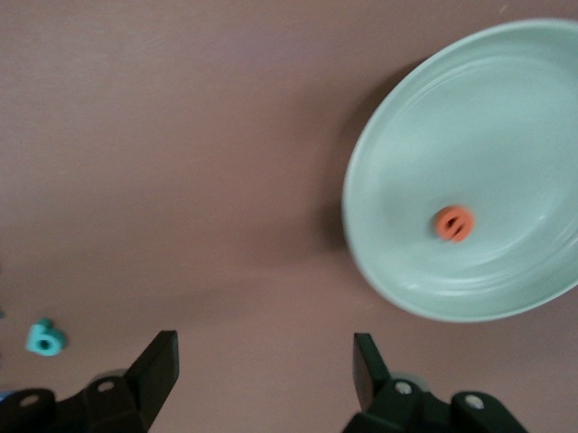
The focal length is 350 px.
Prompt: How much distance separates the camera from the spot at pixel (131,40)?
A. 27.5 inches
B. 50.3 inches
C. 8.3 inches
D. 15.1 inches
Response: C. 8.3 inches

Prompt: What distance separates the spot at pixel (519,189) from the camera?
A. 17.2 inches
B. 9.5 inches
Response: B. 9.5 inches

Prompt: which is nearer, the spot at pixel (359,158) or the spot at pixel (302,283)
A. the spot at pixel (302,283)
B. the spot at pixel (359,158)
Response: B. the spot at pixel (359,158)

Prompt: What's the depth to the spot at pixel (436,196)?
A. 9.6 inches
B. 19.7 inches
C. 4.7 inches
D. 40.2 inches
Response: A. 9.6 inches

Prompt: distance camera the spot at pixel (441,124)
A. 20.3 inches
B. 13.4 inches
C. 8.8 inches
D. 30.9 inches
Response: C. 8.8 inches

